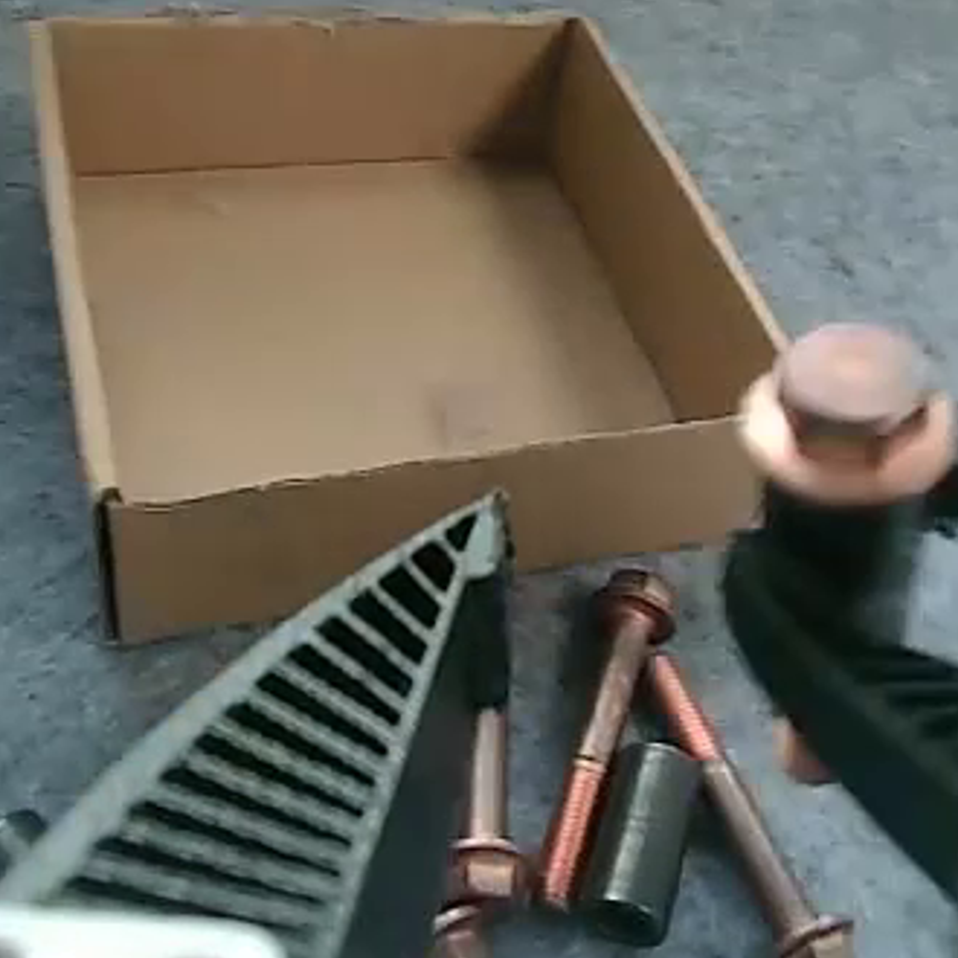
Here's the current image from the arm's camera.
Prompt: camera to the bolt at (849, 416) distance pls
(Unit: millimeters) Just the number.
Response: 121

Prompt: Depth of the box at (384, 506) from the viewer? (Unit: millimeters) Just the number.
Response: 255

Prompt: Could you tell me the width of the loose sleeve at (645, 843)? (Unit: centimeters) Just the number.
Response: 1.6

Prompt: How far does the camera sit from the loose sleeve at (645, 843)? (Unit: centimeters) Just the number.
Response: 24.5

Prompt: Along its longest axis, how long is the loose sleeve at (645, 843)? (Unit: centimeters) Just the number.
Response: 3.6

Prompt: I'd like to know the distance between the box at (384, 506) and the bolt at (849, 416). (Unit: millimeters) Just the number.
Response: 151

